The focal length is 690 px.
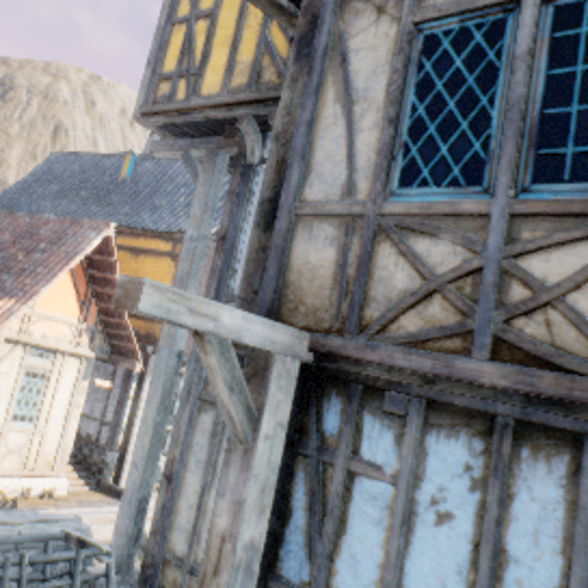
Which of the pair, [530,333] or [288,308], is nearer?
[530,333]

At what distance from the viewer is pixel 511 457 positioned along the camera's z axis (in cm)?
423

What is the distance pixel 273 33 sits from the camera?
838cm

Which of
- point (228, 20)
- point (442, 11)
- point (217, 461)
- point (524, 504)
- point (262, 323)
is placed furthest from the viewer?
point (228, 20)

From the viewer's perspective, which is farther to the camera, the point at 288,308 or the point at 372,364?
the point at 288,308

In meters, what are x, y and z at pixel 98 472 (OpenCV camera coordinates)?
(-5.29, 4.67, 18.55)

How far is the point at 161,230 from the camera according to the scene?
18.4 m

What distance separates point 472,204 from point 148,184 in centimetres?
1757

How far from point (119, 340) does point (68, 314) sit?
1687 millimetres

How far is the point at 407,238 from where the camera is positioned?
4.68 meters

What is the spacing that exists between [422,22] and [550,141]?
138 cm

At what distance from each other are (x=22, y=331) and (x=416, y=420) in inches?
474

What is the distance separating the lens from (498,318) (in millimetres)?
4200

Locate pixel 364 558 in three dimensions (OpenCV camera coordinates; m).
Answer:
(0.37, 1.56, 4.62)

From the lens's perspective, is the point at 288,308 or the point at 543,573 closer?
the point at 543,573

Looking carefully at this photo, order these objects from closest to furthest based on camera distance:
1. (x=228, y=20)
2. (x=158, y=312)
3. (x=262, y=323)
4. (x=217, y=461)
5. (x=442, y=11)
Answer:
(x=158, y=312) → (x=262, y=323) → (x=442, y=11) → (x=217, y=461) → (x=228, y=20)

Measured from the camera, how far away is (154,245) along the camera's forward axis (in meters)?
18.9

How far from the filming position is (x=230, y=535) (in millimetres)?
4584

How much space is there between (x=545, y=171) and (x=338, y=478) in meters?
2.28

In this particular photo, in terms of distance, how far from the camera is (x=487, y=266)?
428 cm

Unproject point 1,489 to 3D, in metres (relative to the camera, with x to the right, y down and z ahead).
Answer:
(-6.43, 4.23, 14.86)

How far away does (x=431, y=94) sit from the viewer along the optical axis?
4.81 metres

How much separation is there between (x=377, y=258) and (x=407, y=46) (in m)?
1.56
